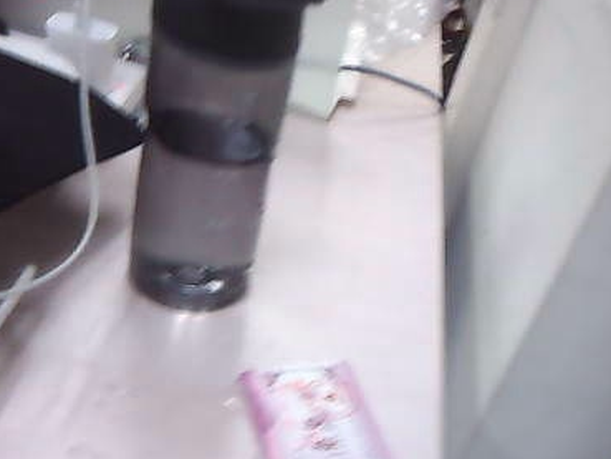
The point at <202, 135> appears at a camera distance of 380 millimeters.
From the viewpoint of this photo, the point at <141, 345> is 405 millimeters away.
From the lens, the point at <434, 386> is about 420 millimeters away.
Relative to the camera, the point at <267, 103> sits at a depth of 381 millimeters.
